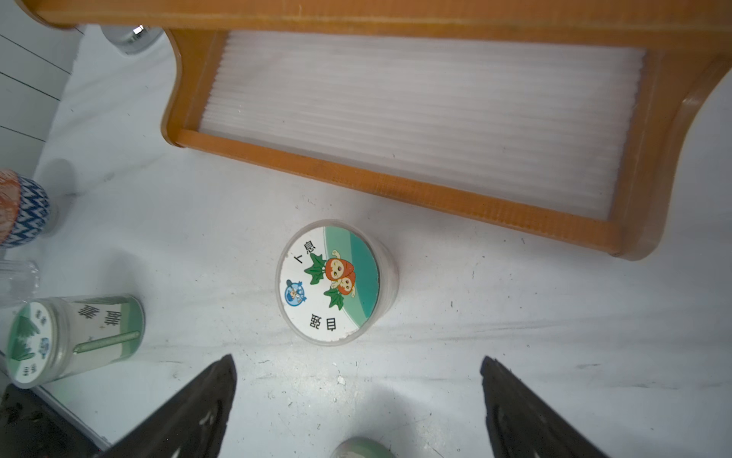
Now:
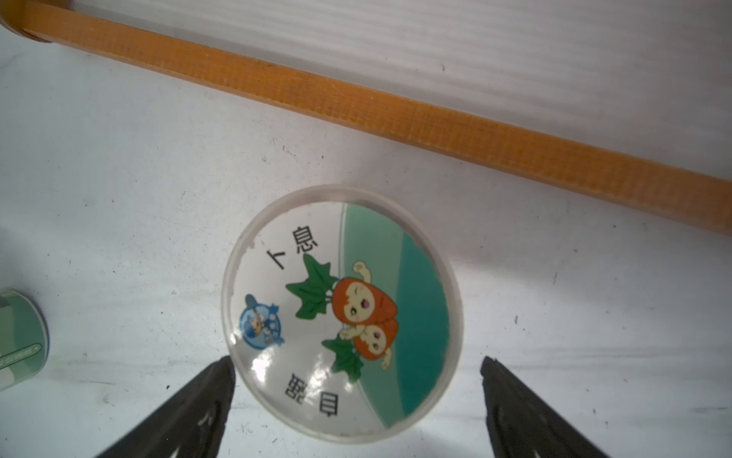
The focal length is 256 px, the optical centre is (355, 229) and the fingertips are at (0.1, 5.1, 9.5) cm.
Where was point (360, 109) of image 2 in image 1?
[350, 177]
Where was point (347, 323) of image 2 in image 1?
[333, 280]
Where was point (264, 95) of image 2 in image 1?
[299, 171]
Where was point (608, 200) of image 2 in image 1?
[484, 221]
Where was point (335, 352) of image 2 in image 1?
[330, 296]
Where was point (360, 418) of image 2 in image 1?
[346, 327]
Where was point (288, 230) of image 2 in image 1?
[302, 244]
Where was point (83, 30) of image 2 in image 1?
[205, 141]
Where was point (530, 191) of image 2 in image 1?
[450, 220]
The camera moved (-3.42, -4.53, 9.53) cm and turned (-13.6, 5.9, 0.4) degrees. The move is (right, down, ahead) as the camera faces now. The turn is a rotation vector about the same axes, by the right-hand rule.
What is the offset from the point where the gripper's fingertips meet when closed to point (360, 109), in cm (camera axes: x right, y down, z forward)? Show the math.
Match in image 1: (350, 177)
Lens distortion: small
With the camera's turn undone = (350, 177) rotated by (13.6, -5.9, -0.4) degrees = (321, 109)
Disparity in x = 321 - 360 = -39 px
Pixels from centre = 321 - 355 = -34 px
Depth = (focal length · move right - pixels from centre · move ahead) / disparity = (256 · (-3.42) - (-34) · 9.53) / (-39) = (-875.52 - (-324.02)) / (-39) = -551.5 / (-39) = 14.1 cm
Right of the camera ≈ 0.3 cm
Down from the camera ≈ -6.2 cm
From the fingertips = (right, down, depth) - fingertips = (0.3, -6.2, 14.1) - (0.1, 5.1, 9.5) = (0.2, -11.3, 4.6) cm
Is that point where the fingertips would close? no
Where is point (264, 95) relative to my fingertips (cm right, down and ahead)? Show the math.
Match in image 1: (299, 171)
Lens distortion: small
With the camera's turn undone = (299, 171) rotated by (13.6, -5.9, -0.4) degrees = (263, 100)
Disparity in y = 100 - 95 = 5 px, too small to triangulate
Depth by eye ≈ 15.4 cm
Right of the camera ≈ -5.5 cm
Down from the camera ≈ -7.5 cm
From the fingertips = (right, down, depth) - fingertips = (-5.5, -7.5, 15.4) - (0.1, 5.1, 9.5) = (-5.6, -12.6, 5.9) cm
Is that point where the fingertips would close? no
